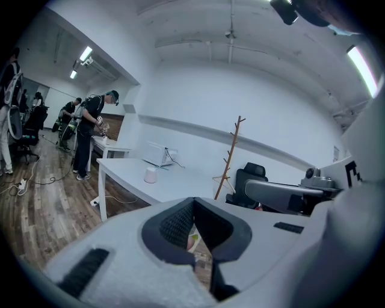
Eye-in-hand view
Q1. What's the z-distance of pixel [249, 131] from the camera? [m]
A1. It's 1.253 m away.

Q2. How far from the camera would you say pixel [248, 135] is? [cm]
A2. Depth: 125.7 cm.

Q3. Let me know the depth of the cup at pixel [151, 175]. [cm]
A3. The camera is 57.5 cm from the cup at pixel [151, 175].

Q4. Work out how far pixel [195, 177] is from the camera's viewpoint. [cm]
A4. That's 106.3 cm.

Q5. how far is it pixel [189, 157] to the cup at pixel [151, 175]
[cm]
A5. Best guess: 100.0 cm.

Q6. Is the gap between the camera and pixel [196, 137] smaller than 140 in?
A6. yes

